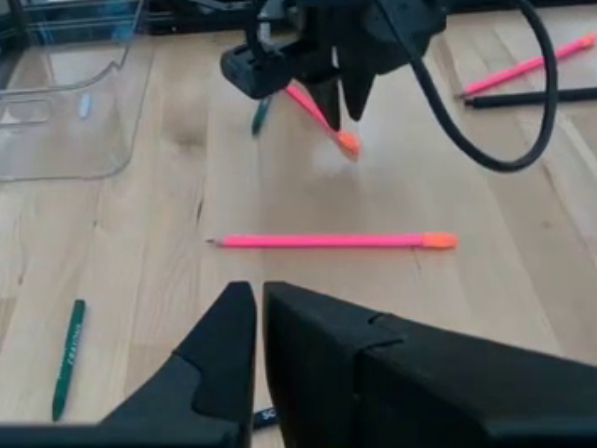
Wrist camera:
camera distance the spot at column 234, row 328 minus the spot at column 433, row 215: -37.9 cm
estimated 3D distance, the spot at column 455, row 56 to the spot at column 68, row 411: 50.7 cm
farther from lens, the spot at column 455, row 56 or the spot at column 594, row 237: the spot at column 455, row 56
